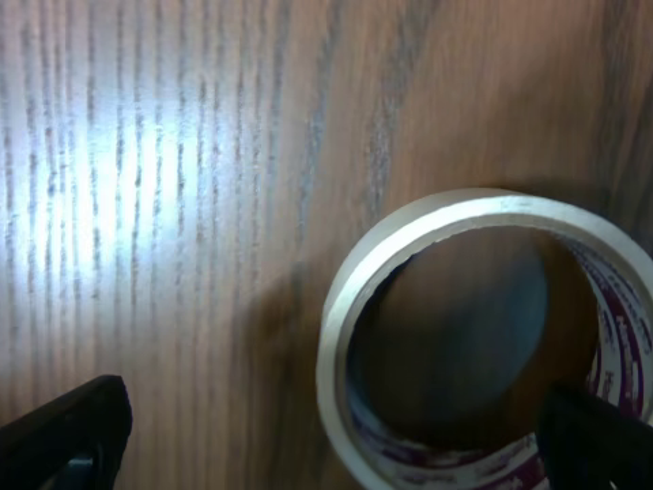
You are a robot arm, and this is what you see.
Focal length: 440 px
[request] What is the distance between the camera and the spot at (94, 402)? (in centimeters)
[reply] Relative to the camera, the spot at (94, 402) sits at a depth of 8.4 cm.
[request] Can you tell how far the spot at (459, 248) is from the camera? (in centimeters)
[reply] The distance between the lens and the spot at (459, 248) is 12.8 cm.
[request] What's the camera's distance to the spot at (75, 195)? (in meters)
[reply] The distance between the lens and the spot at (75, 195) is 0.127 m.
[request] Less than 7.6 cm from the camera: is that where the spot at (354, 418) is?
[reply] no
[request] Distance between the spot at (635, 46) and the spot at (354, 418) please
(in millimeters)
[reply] The spot at (354, 418) lies at a distance from the spot at (635, 46) of about 125 mm.
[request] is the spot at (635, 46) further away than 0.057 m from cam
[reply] yes
